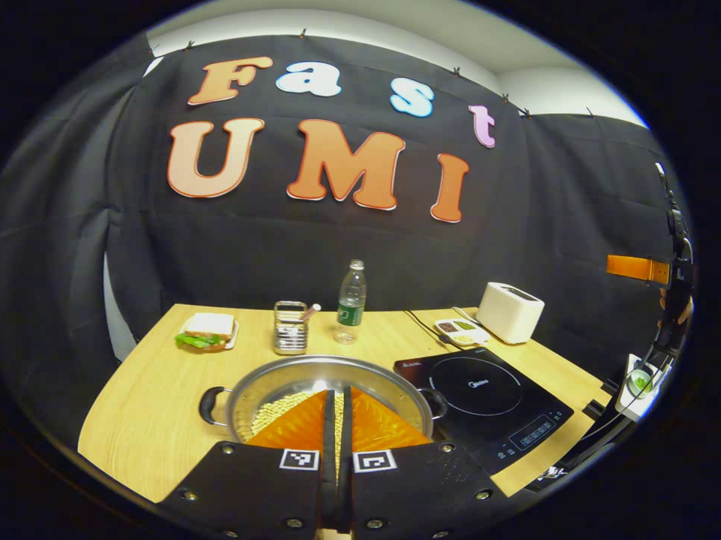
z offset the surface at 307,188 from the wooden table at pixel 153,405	0.49 meters
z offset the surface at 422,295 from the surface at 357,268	0.40 meters
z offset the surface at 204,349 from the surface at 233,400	0.18 meters
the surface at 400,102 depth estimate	0.65 meters
